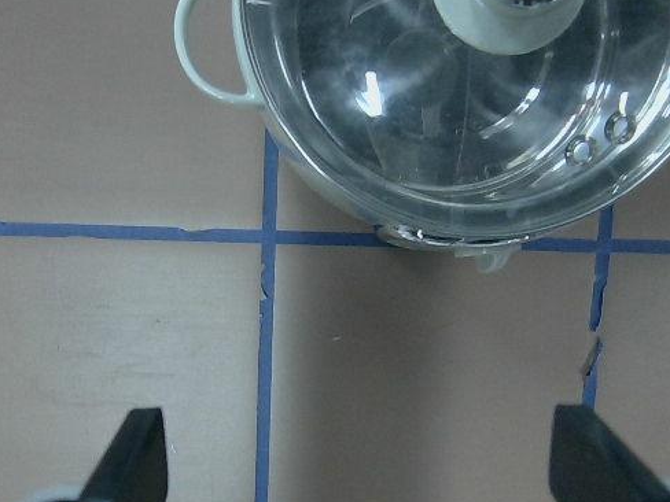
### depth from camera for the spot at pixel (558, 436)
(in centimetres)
That's 14.3 centimetres.

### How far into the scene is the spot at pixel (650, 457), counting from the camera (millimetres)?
Somewhere near 486 millimetres.

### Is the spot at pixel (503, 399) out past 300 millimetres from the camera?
Yes.

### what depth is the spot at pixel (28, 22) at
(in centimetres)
Roughly 44.1 centimetres from the viewpoint.

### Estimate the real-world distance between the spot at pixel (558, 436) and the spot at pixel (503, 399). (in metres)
I'd say 0.350 metres.

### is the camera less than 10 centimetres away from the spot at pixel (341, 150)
No.

